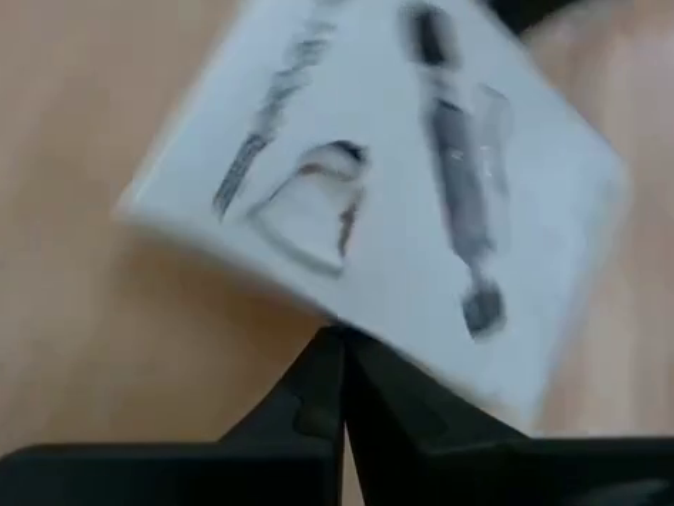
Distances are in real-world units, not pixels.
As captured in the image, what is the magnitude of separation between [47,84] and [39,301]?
0.172ft

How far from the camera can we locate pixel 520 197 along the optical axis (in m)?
0.125

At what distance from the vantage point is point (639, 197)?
0.239 meters

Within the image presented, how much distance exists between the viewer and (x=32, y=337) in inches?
3.42

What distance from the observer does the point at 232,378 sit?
105 millimetres

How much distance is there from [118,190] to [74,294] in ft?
0.087

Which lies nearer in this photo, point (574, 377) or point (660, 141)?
point (574, 377)

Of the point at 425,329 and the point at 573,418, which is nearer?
the point at 425,329

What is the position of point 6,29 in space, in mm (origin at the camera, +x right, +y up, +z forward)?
(-78, 53, 102)

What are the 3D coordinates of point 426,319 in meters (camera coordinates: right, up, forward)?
(0.020, -0.015, 0.106)

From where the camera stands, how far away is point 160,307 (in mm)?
102

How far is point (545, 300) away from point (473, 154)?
0.042 meters

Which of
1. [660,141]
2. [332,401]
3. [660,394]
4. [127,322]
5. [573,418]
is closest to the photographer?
[332,401]

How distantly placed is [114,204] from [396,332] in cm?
7.1

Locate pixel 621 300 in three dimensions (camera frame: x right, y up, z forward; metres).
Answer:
(0.117, -0.020, 0.201)

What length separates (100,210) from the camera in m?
0.101

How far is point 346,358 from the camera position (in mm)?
89

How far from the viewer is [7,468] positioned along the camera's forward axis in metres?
0.033

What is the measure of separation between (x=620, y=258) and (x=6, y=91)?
0.231 m

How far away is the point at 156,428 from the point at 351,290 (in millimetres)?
51

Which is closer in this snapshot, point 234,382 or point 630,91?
point 234,382

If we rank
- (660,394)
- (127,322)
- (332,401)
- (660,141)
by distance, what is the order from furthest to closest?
(660,141), (660,394), (127,322), (332,401)

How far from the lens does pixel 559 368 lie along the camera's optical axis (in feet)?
0.543
